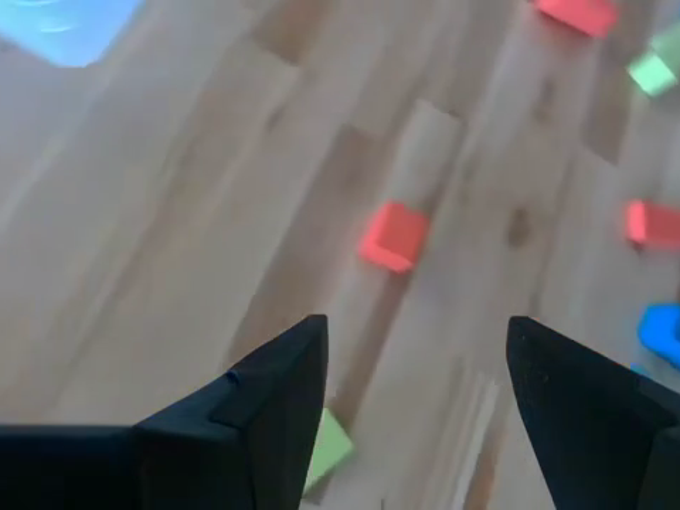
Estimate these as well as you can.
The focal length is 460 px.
**Of the red-orange block at pixel (398,228) and the blue block at pixel (679,337), which is nearer to your fingertips? Use a full sentence.**
Among the red-orange block at pixel (398,228) and the blue block at pixel (679,337), the end effector's fingertips are closer to the red-orange block.

